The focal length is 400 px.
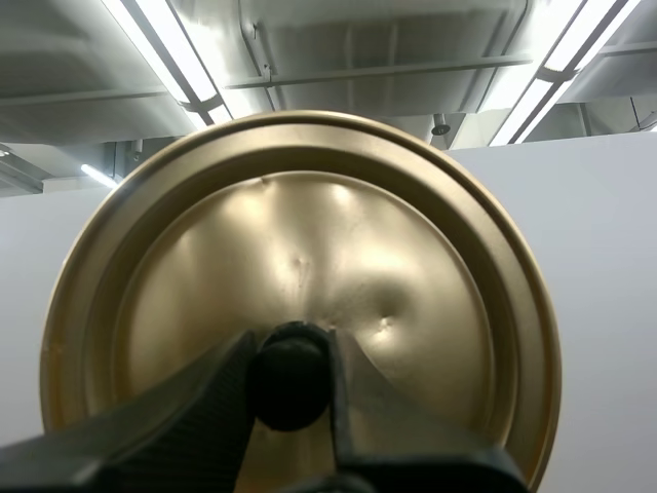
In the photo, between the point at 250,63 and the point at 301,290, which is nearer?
the point at 301,290

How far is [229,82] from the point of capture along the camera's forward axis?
7.314ft

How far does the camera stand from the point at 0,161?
332.5cm

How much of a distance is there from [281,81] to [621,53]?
188.5 centimetres

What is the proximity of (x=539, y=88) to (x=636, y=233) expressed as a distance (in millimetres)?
2085

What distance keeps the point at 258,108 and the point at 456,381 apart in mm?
2563

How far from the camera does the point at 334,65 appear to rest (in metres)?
2.162

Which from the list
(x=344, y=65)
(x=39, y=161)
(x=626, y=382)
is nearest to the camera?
(x=626, y=382)

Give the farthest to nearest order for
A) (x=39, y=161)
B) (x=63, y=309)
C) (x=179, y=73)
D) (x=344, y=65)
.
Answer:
(x=39, y=161) → (x=344, y=65) → (x=179, y=73) → (x=63, y=309)

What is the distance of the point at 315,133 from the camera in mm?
155

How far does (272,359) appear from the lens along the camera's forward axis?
11.5 centimetres

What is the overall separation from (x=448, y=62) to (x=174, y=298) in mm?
2375

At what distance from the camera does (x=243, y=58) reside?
81.82 inches

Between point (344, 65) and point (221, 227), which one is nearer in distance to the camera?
point (221, 227)

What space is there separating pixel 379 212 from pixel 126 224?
0.312 feet

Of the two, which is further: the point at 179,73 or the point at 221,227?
the point at 179,73

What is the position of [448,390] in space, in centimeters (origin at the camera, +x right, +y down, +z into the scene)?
(4.1, 5.3, 14.5)

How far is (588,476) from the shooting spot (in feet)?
1.367

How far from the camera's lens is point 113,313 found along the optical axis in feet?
0.491

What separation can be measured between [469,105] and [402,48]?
0.721 meters

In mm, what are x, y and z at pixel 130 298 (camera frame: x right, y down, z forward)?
(-79, 20, 153)

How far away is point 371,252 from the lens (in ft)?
0.499

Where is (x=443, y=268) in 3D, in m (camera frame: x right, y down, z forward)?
(0.041, 0.009, 0.152)
